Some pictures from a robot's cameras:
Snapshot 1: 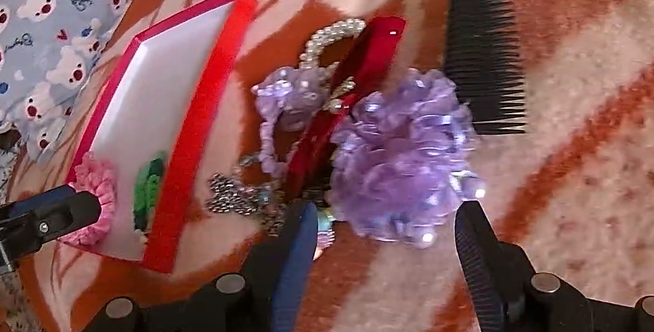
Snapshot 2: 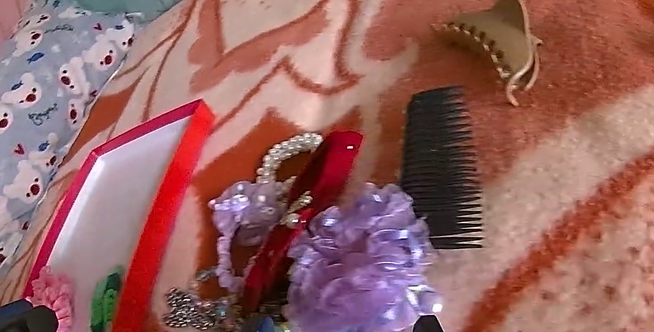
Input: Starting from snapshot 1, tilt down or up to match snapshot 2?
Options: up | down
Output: up
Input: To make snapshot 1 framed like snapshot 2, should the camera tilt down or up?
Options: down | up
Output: up
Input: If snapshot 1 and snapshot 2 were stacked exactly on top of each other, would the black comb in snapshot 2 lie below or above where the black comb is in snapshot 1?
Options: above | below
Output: below
